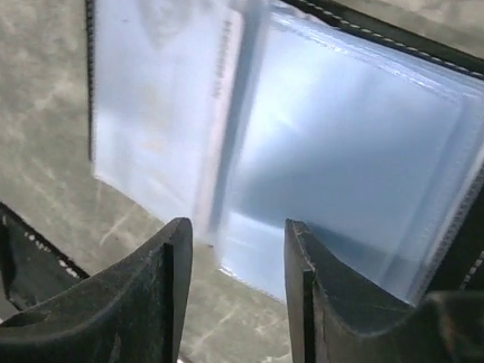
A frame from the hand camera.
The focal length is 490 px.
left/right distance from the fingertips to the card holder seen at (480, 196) right by 5.9 centimetres
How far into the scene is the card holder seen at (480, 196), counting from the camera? 11.4 centimetres
